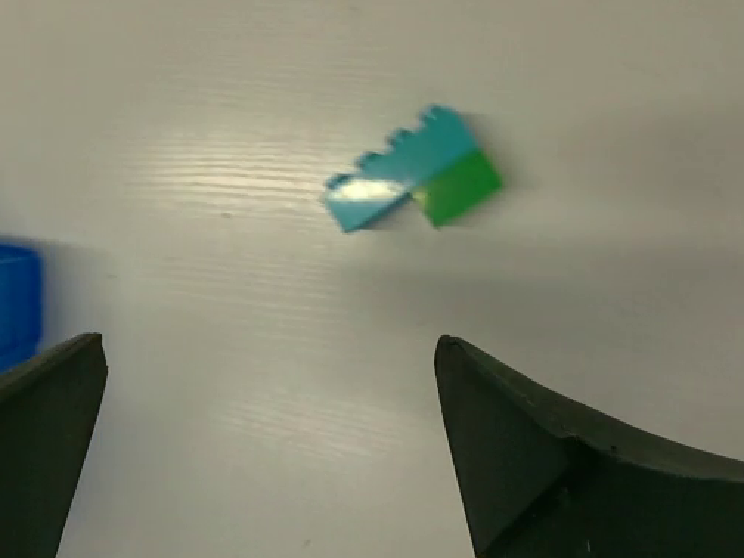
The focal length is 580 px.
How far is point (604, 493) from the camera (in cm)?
7.0
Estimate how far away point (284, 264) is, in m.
0.286
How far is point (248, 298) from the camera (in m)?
0.294
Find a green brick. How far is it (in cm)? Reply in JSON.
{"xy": [456, 191], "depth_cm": 22.9}
